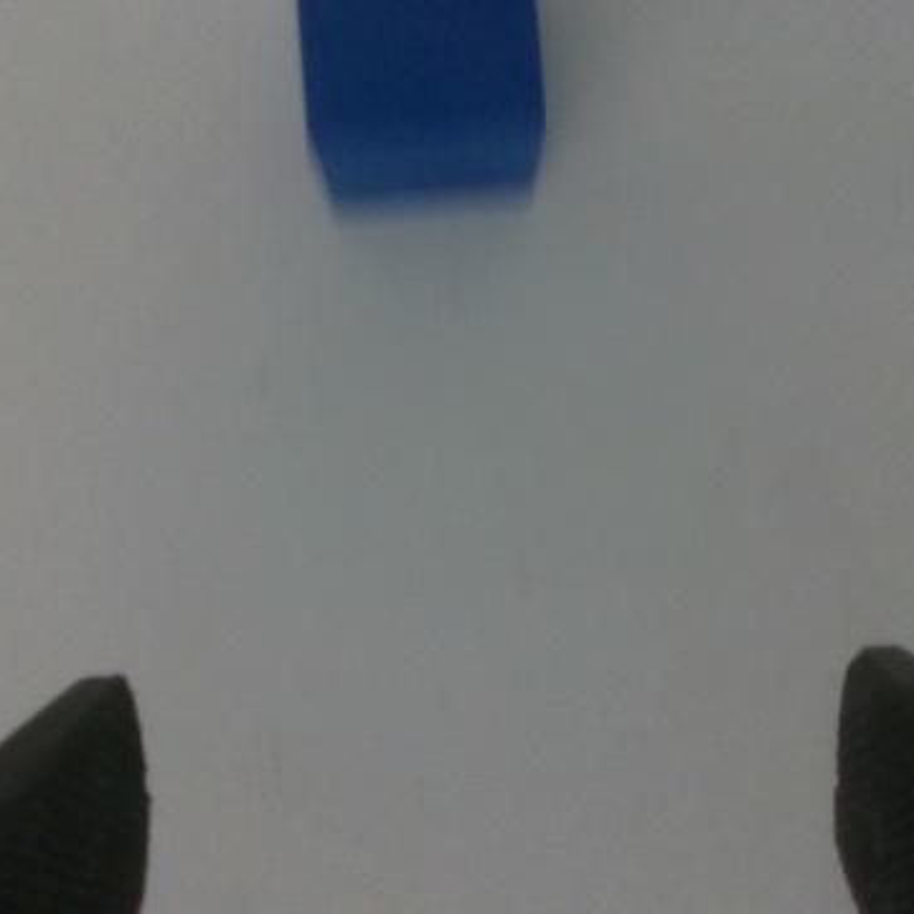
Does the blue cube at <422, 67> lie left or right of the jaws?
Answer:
Left
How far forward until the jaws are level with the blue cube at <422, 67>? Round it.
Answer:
0.16 meters
